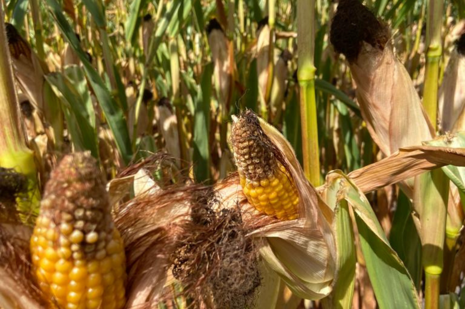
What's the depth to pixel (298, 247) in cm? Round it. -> Close to 57 centimetres.
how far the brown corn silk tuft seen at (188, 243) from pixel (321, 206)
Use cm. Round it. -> Estimated: 14 centimetres.
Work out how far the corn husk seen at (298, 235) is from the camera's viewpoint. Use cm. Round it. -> The corn husk seen at (298, 235) sits about 57 centimetres away.
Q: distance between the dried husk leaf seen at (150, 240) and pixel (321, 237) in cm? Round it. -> Somewhere around 15 centimetres.
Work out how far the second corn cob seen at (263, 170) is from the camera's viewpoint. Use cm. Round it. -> About 57 centimetres.
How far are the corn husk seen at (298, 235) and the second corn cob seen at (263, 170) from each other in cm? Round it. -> 6 centimetres
